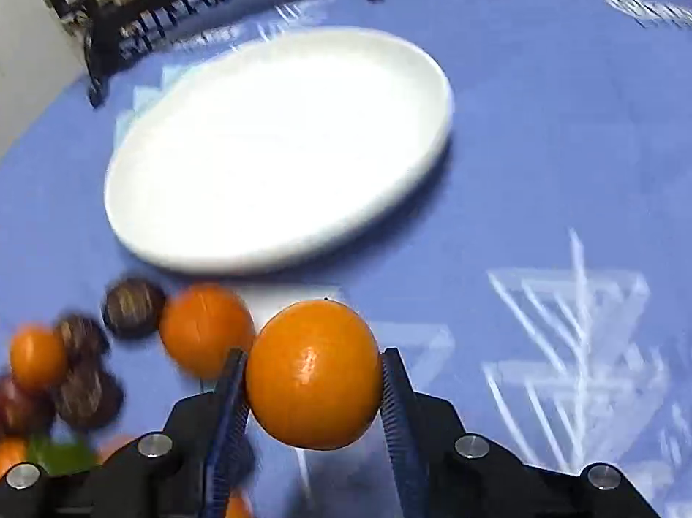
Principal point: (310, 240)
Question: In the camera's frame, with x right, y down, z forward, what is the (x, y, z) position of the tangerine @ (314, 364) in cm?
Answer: (0.0, 2.8, 10.5)

